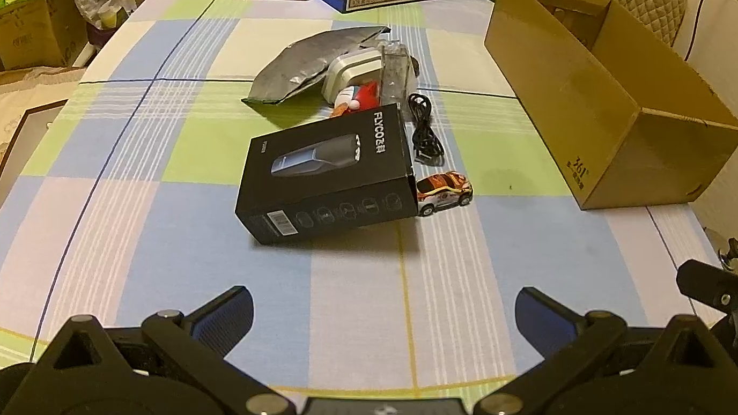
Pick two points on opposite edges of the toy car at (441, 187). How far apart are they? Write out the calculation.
Physical size ≈ 3.2 cm
Opposite edges: (438, 173), (447, 207)
Size in the image = √((447 - 438)² + (207 - 173)²) = 35 px
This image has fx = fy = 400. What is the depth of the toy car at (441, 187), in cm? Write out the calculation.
Depth = focal length × physical size / size in the image = 400 × 3.2 / 35 = 36.6 cm
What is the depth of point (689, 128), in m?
0.306
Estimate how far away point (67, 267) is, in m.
0.257
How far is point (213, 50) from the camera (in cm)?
49.3
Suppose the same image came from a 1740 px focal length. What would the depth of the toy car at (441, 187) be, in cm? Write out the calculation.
Depth = focal length × physical size / size in the image = 1740 × 3.2 / 35 = 159.1 cm
